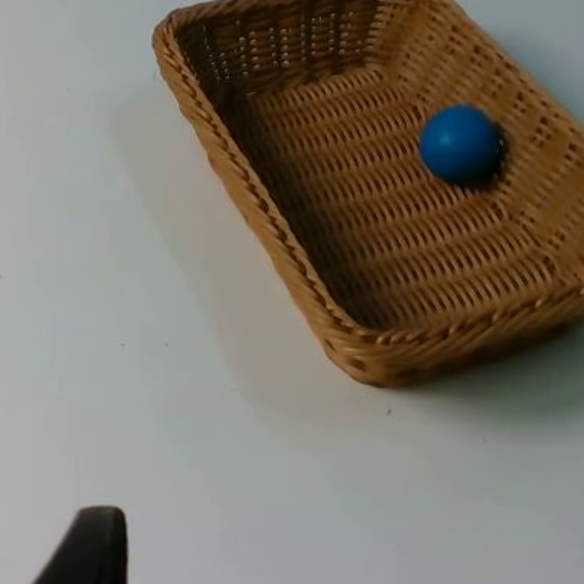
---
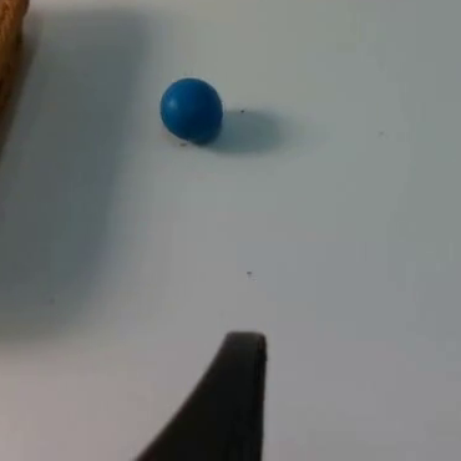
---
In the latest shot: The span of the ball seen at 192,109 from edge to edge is 4 cm.
